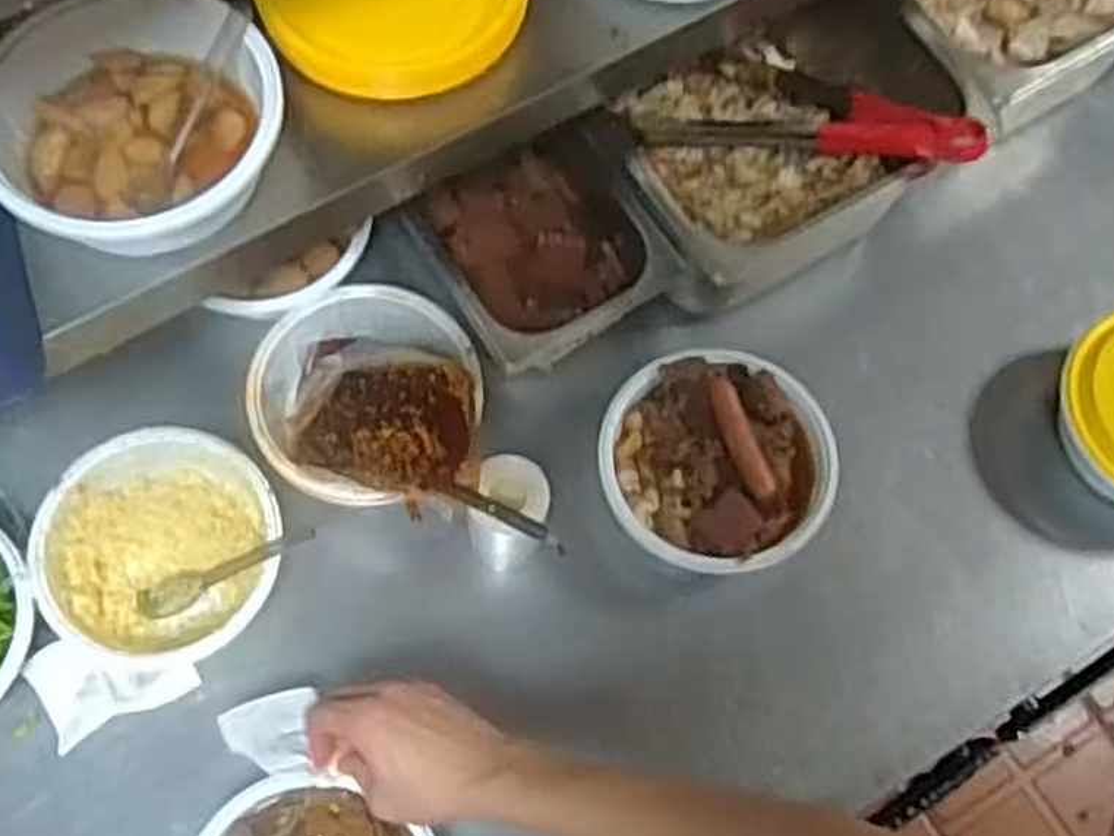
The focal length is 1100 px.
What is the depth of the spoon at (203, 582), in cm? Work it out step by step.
Edge pixels: (137, 612), (314, 532)
Actual size across the line of sight ≈ 14.0 cm
Apparent size = √((314 - 137)² + (612 - 532)²) = 194 px
Distance = focal length · actual size / apparent size = 1100 · 14.0 / 194 = 79.4 cm
